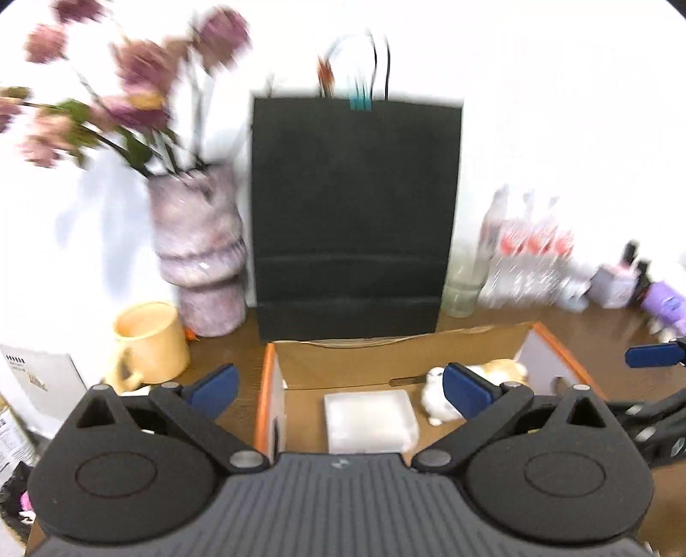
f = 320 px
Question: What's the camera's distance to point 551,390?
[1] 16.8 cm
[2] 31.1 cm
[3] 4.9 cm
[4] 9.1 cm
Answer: 2

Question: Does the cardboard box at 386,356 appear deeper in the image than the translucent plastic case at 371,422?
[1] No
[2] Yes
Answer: 2

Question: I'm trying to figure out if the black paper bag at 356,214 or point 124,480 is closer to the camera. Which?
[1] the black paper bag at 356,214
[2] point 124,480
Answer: 2

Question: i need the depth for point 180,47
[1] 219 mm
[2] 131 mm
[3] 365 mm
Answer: 1

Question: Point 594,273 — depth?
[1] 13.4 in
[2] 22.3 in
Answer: 2

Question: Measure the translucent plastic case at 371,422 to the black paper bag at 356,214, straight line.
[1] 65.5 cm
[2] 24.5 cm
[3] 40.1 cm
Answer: 2

